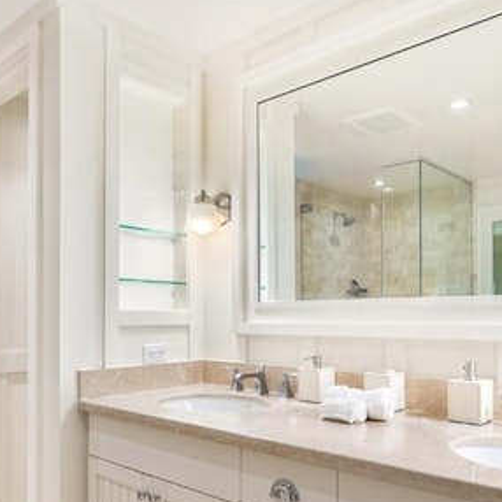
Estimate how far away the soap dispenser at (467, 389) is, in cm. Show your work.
Opposite edges: (470, 360), (470, 425)
Actual size ≈ 17.9 cm
Apparent size = 425 - 360 = 65 px
Focal length ≈ 510 px
Depth = focal length · actual size / apparent size = 510 · 17.9 / 65 = 140.4 cm
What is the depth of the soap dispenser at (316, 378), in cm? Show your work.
Opposite edges: (315, 353), (315, 403)
Actual size ≈ 17.3 cm
Apparent size = 403 - 353 = 50 px
Depth = focal length · actual size / apparent size = 510 · 17.3 / 50 = 176.5 cm
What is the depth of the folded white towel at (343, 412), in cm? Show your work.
Opposite edges: (319, 410), (367, 411)
Actual size ≈ 13.7 cm
Apparent size = √((367 - 319)² + (411 - 410)²) = 48 px
Depth = focal length · actual size / apparent size = 510 · 13.7 / 48 = 145.6 cm
